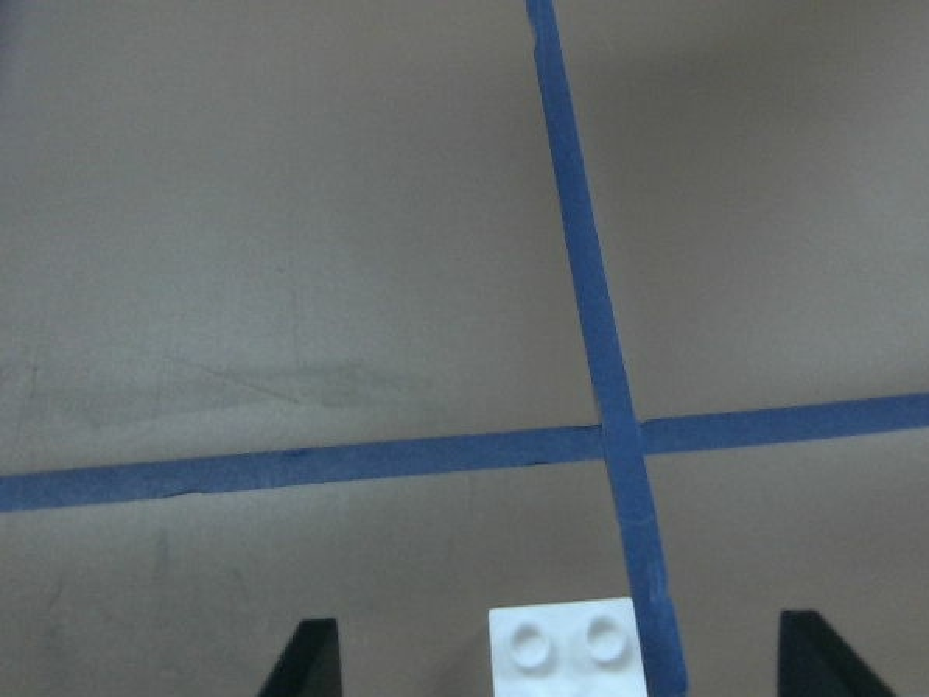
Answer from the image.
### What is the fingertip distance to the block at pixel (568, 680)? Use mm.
about 10 mm

